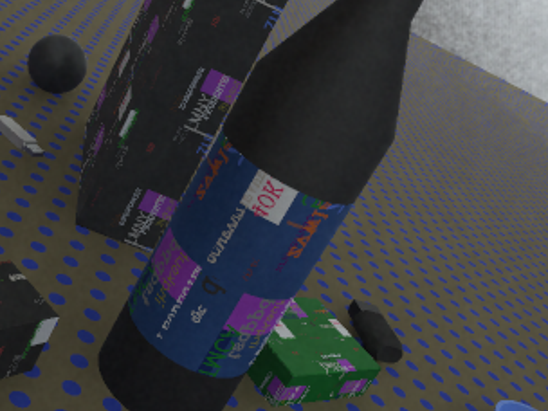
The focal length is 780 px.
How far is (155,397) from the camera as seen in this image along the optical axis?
0.403 metres

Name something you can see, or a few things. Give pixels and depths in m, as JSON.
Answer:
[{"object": "box", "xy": [199, 35], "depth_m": 0.493}]

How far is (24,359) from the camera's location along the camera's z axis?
1.249 ft

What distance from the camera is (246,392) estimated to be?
48.0 centimetres

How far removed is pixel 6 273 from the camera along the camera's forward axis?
15.18 inches

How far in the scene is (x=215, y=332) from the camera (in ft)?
1.274

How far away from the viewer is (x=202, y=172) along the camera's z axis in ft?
1.261
